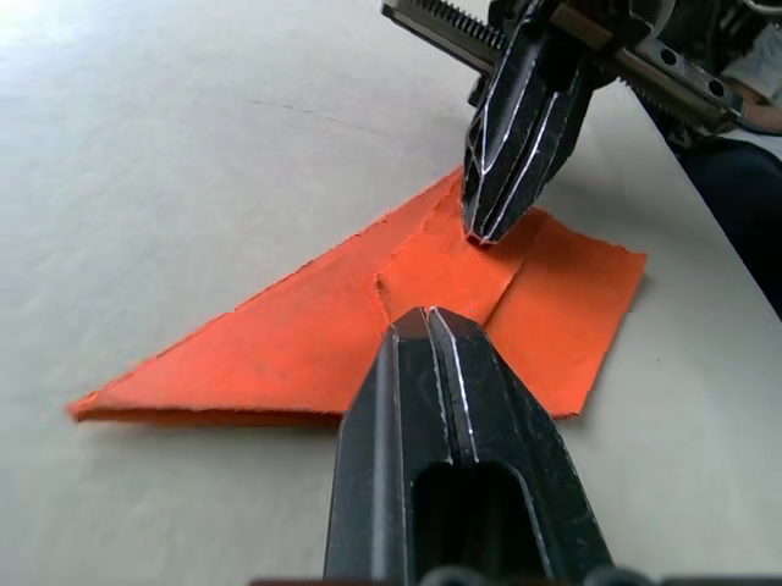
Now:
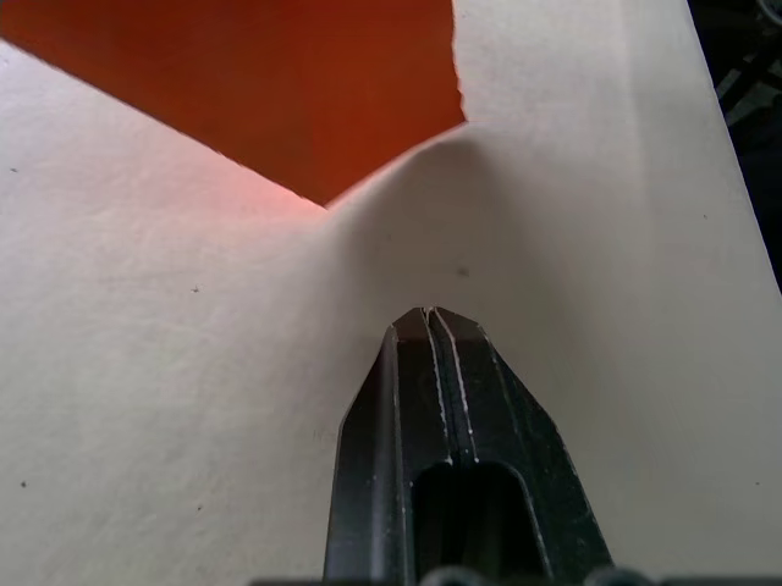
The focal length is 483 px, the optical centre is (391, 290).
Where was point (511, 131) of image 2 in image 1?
hidden
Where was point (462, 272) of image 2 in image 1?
hidden
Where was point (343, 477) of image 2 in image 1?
on the gripper
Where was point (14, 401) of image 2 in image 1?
out of view
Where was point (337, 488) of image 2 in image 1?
on the gripper
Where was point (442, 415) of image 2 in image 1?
on the gripper
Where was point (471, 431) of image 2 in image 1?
on the gripper
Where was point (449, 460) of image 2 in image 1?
on the gripper
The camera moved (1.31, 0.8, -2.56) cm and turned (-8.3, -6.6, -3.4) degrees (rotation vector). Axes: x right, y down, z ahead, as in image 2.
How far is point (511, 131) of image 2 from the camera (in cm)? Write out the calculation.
In image 1: hidden, so can't triangulate
Depth by eye ≈ 18.5 cm
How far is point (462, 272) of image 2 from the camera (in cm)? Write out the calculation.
In image 1: hidden, so can't triangulate
Depth by eye ≈ 14.3 cm
